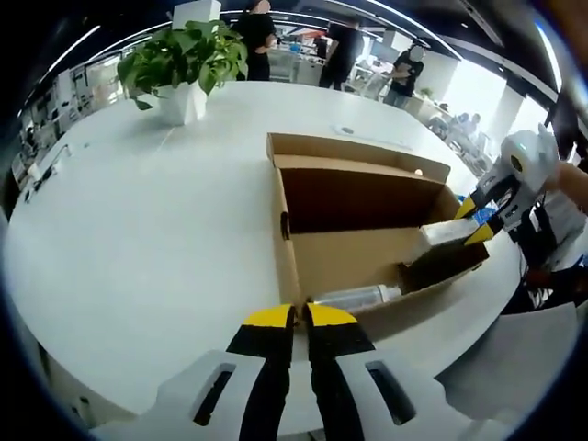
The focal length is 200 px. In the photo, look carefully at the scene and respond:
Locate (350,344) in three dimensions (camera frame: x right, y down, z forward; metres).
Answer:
(0.021, 0.054, 0.069)

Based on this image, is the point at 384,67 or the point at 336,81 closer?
the point at 336,81

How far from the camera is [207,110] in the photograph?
0.487m

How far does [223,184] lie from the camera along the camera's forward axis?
29.6 cm

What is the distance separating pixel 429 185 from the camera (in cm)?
25.7

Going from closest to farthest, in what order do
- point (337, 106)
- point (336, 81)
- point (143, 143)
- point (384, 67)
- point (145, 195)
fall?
point (145, 195) → point (143, 143) → point (337, 106) → point (336, 81) → point (384, 67)

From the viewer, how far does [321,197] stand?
0.776ft

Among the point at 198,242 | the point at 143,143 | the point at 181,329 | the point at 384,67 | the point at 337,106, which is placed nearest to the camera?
the point at 181,329

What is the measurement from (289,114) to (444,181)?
0.459m

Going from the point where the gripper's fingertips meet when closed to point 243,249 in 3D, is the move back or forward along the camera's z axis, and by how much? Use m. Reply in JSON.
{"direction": "forward", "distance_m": 0.106}

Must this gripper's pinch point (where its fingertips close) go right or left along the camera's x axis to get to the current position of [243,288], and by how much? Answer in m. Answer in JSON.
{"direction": "left", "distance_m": 0.061}

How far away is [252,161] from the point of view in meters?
0.344

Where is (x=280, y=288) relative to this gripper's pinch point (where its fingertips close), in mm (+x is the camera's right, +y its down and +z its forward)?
(-20, 27, 82)

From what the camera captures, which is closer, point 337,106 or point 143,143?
point 143,143

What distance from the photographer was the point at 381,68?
2.569 meters

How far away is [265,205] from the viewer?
0.282 metres

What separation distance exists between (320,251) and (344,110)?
629mm

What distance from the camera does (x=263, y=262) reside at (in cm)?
22.6

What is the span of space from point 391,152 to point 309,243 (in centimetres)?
30.0

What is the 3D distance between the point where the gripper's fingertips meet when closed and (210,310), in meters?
0.118

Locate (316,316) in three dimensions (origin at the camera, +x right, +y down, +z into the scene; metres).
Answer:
(0.008, 0.051, 0.093)

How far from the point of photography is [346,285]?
0.724 feet

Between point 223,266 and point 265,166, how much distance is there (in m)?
0.201

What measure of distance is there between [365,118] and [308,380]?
0.786 m

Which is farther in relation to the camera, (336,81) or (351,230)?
(336,81)

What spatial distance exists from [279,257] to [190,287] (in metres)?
0.115

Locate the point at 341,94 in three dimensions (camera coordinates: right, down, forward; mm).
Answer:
(214, -660, 858)
